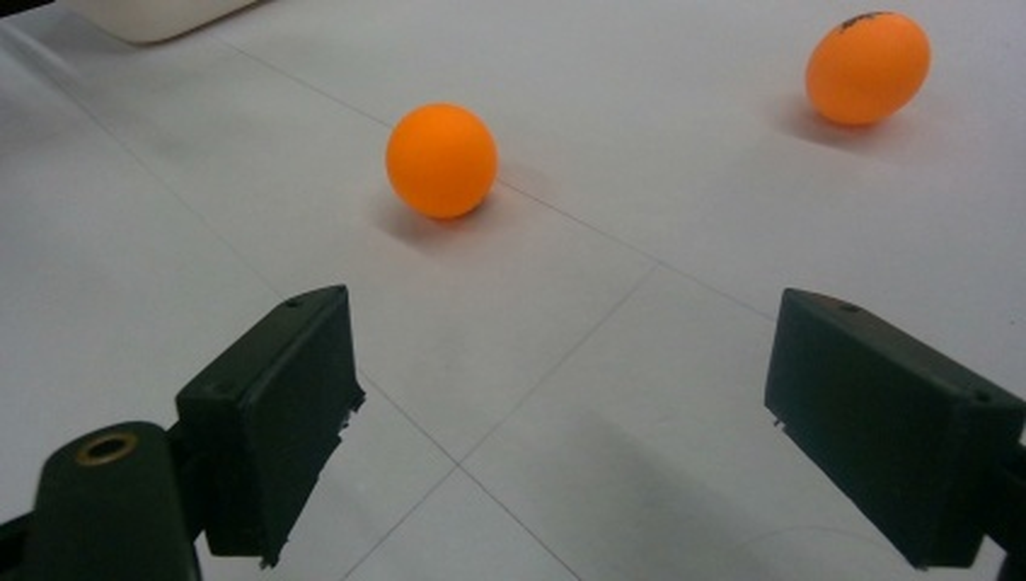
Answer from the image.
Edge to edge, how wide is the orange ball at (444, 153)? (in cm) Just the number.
4
